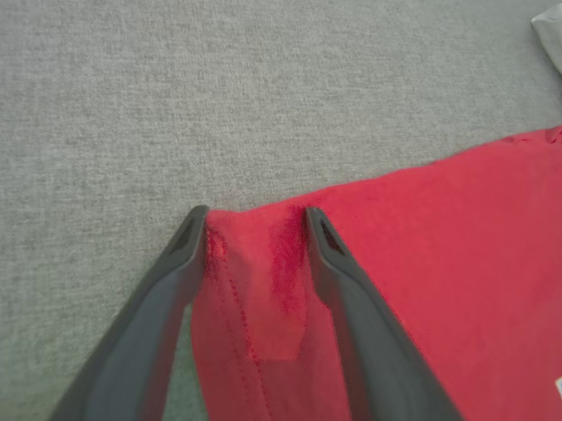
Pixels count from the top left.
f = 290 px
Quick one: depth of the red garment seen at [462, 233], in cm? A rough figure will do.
Around 14 cm.
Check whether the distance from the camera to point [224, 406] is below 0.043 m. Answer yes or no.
No.
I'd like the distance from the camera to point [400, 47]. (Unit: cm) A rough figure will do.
Around 16 cm.
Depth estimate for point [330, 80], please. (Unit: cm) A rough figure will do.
Around 14 cm.
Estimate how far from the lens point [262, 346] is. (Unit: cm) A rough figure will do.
Around 10 cm.
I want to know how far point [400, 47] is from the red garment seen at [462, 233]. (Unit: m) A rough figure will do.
Around 0.10 m.
